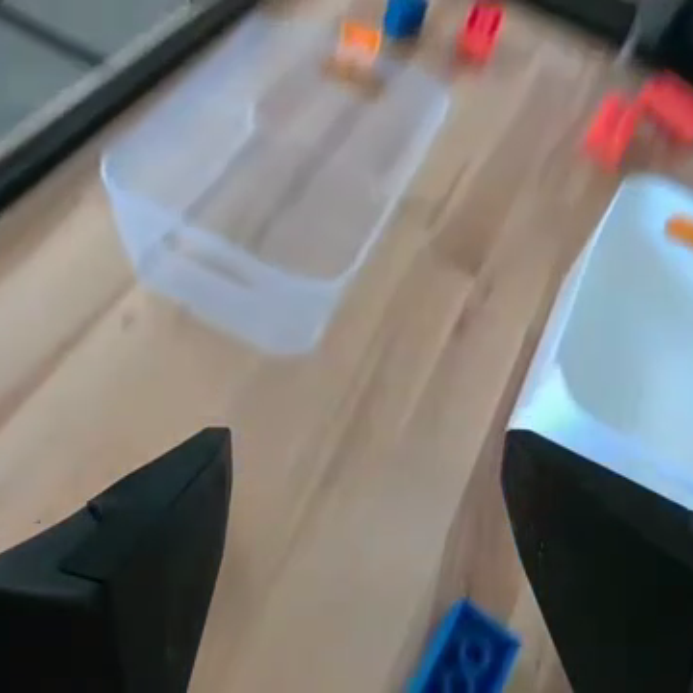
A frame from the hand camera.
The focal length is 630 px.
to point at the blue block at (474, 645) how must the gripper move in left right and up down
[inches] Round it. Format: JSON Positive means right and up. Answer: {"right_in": 2, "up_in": -7}
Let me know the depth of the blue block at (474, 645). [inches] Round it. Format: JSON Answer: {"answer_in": 11}
